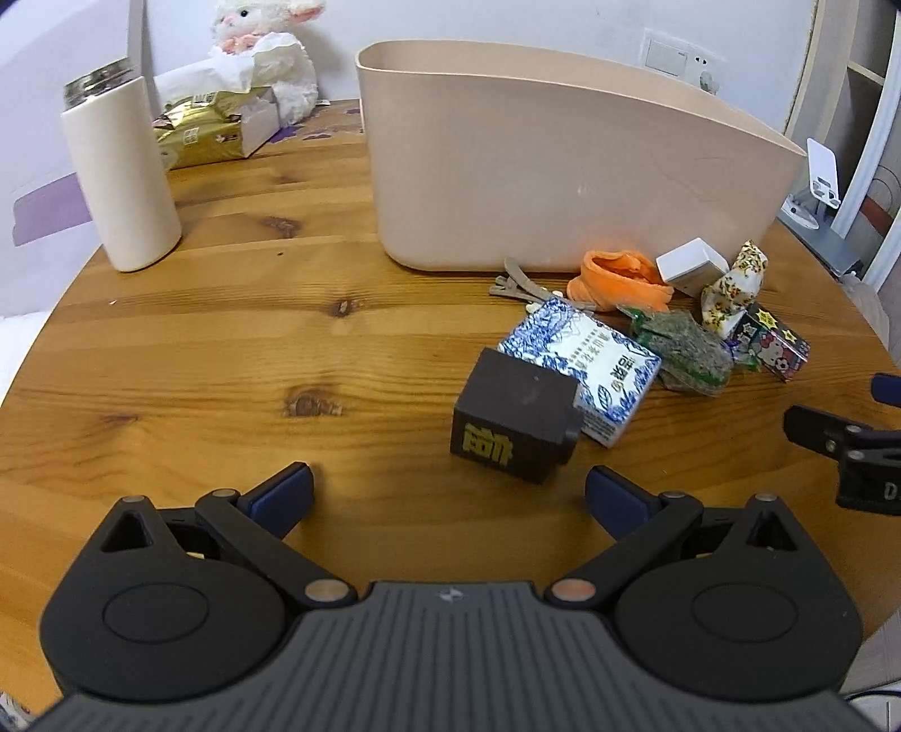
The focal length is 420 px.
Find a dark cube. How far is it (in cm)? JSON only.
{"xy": [517, 423], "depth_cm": 13.9}
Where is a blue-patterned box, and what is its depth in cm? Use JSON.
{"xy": [561, 339], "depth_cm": 17.9}
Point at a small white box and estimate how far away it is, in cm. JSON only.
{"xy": [692, 265], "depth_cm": 19.5}
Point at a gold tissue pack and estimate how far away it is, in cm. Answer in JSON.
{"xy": [217, 125], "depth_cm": 33.8}
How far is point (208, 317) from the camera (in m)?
0.210
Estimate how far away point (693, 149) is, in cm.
16.6
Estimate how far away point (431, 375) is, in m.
0.192
